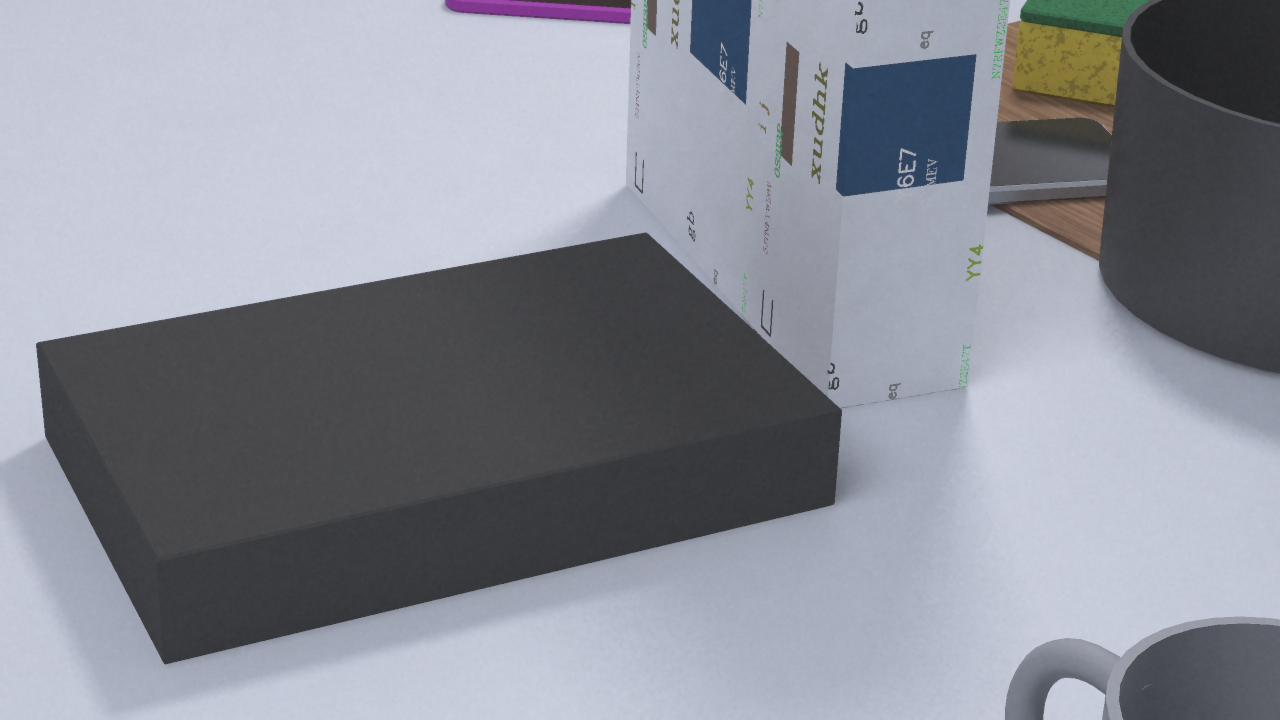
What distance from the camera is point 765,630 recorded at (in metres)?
0.73

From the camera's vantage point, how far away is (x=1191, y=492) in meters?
0.81

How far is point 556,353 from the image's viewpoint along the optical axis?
2.650 ft

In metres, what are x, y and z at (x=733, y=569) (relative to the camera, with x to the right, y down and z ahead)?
(0.030, 0.066, 0.764)

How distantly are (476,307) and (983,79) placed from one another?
0.621 ft

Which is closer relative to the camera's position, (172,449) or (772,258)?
(172,449)

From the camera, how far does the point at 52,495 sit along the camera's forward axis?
2.592 feet

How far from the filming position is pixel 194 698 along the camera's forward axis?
696 mm

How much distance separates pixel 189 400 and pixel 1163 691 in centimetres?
33.1

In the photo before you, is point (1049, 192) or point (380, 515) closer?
point (380, 515)

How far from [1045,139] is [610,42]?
0.757ft

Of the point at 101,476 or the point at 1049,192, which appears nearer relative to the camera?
the point at 101,476

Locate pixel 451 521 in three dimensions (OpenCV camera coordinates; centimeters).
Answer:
(-5.7, 4.9, 73.2)

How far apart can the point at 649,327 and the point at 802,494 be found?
8.3 centimetres

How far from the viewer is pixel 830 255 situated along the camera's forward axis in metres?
0.83

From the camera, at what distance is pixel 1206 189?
2.856ft

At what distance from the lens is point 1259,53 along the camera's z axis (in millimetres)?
991
